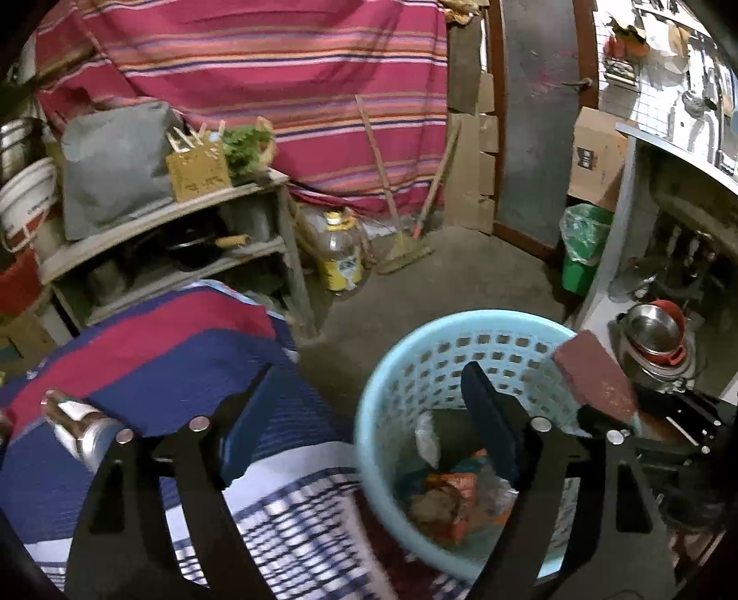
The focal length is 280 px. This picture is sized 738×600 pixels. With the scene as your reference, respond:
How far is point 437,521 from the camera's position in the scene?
255 millimetres

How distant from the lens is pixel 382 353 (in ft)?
3.033

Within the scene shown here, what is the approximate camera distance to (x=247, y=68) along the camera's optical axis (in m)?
0.714

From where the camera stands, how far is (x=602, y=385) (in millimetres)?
145

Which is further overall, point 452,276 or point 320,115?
point 452,276

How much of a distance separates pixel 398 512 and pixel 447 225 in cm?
167.6

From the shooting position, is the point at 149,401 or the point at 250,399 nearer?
the point at 250,399

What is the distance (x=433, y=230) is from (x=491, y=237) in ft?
1.150

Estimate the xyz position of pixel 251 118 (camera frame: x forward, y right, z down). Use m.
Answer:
(0.846, -0.437, -0.652)

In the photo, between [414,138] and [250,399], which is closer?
[250,399]

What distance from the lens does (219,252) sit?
720mm

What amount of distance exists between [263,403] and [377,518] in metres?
0.120

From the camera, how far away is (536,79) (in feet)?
2.881

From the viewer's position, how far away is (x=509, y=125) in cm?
114.6

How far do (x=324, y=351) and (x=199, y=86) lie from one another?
1.055 m

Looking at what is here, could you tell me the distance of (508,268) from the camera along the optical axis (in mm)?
1272

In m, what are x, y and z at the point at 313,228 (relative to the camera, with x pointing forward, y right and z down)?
(1.085, -0.216, -0.257)
